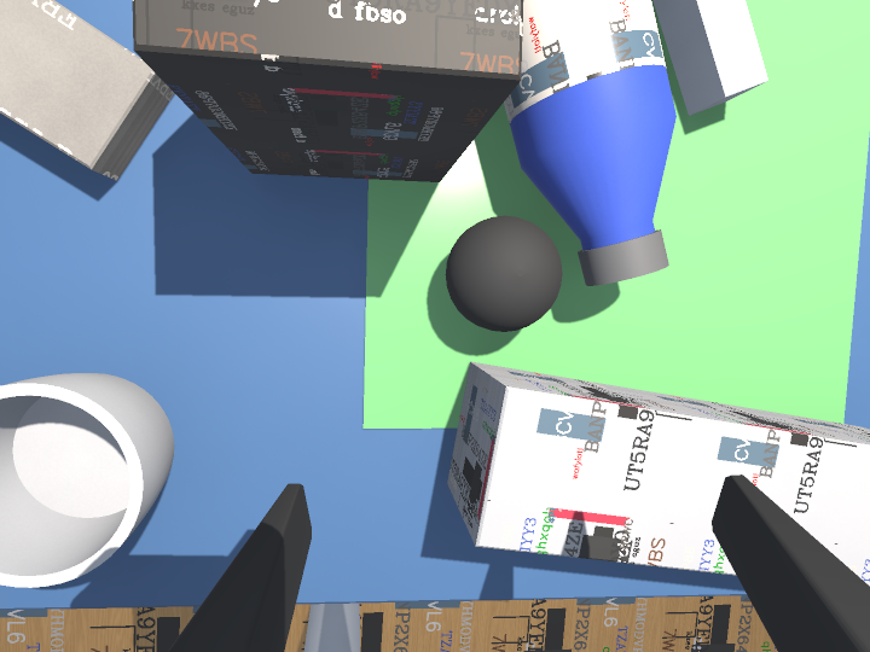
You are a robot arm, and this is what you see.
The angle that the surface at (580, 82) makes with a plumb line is 62 degrees.
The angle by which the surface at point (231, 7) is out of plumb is 90 degrees.
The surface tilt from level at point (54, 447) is 0 degrees.
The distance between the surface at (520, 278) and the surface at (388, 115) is 0.071 m.
